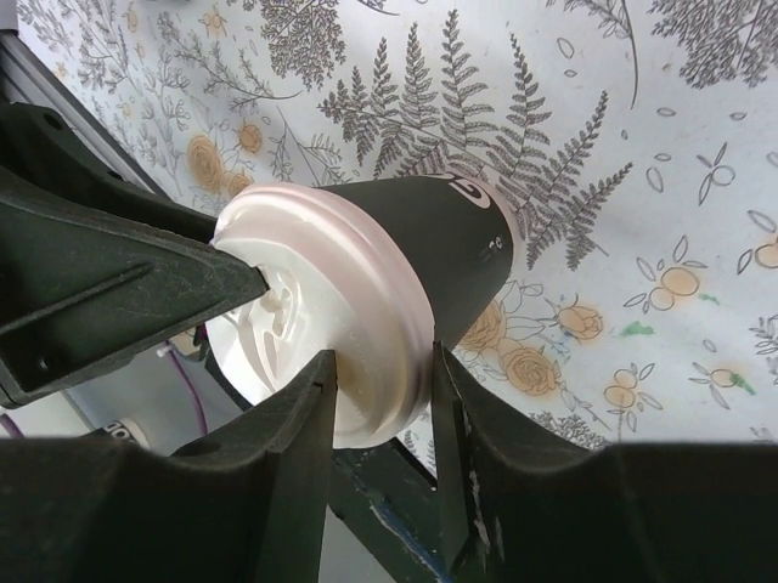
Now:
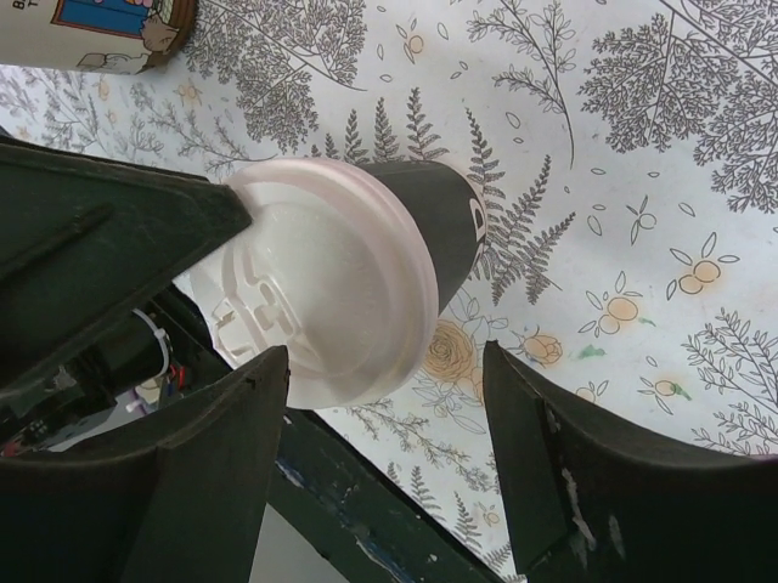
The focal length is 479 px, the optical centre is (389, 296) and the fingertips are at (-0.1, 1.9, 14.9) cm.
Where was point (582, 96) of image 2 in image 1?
[655, 15]
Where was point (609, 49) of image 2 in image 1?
out of view
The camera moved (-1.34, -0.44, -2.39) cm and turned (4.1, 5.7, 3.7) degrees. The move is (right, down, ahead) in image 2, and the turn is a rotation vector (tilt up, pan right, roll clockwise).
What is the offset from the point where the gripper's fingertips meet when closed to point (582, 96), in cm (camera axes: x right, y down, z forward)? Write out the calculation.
Match in image 1: (655, 15)
Lens distortion: small
With the camera's turn undone = (655, 15) rotated by (-4.1, -5.7, -3.7) degrees = (571, 57)
Disparity in y = 57 - 96 = -39 px
Pixels from centre = 57 - 296 = -239 px
Depth = (focal length * move down - pixels from centre * move ahead) / disparity = (479 * (-0.44) - (-239) * (-2.39)) / (-39) = (-210.76 - 571.21) / (-39) = -781.97 / (-39) = 20.1 cm
Right of the camera = (x - centre x) * depth / focal length = (582 - 389) * 20.1 / 479 = 8.1 cm
Down from the camera = (y - centre y) * depth / focal length = (96 - 296) * 20.1 / 479 = -8.4 cm
Offset = (right, down, depth) - fingertips = (8.1, -8.4, 20.1) - (-0.1, 1.9, 14.9) = (8.2, -10.3, 5.2) cm
If I closed now, would that point be between the fingertips? no
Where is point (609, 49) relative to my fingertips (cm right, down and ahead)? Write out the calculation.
Match in image 1: out of view, so can't triangulate
Depth ~ 18.7 cm
Right of the camera ~ 8.7 cm
Down from the camera ~ -9.8 cm
Offset = (right, down, depth) - fingertips = (8.7, -9.8, 18.7) - (-0.1, 1.9, 14.9) = (8.8, -11.7, 3.8) cm
If I closed now, would that point be between the fingertips? no
